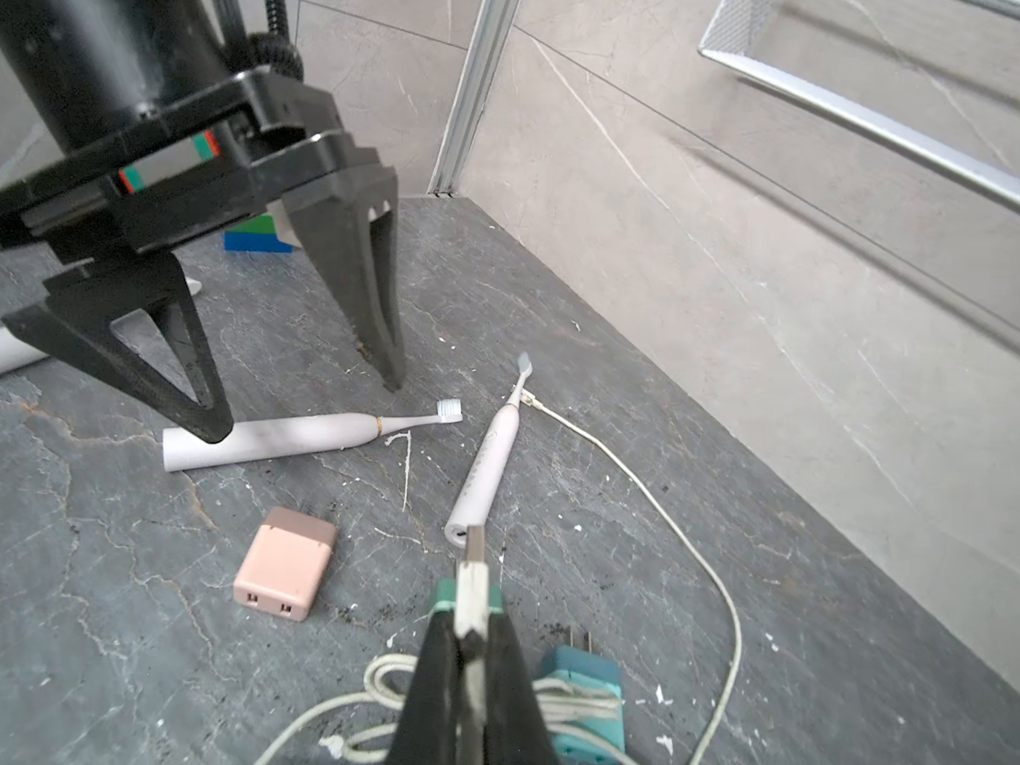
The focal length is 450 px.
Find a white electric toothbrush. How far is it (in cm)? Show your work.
Position in the image: (286, 438)
Endpoints: (163, 451), (460, 420)
Size in the image = sqrt((460 - 163)^2 + (451 - 420)^2) = 299 px
True size: about 20.2 cm
Distance = focal length * true size / size in the image = 450 * 20.2 / 299 = 30.4 cm
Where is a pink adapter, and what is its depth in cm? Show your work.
Position in the image: (286, 572)
Endpoints: (249, 548), (322, 578)
Size in the image = sqrt((322 - 249)^2 + (578 - 548)^2) = 79 px
True size: about 4.1 cm
Distance = focal length * true size / size in the image = 450 * 4.1 / 79 = 23.4 cm
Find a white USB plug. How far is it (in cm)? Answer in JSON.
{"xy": [472, 585], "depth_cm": 8.8}
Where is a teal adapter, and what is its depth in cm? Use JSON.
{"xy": [583, 675], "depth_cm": 25.5}
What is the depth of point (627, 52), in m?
0.553
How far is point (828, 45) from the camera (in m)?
0.421
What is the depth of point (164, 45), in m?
0.120
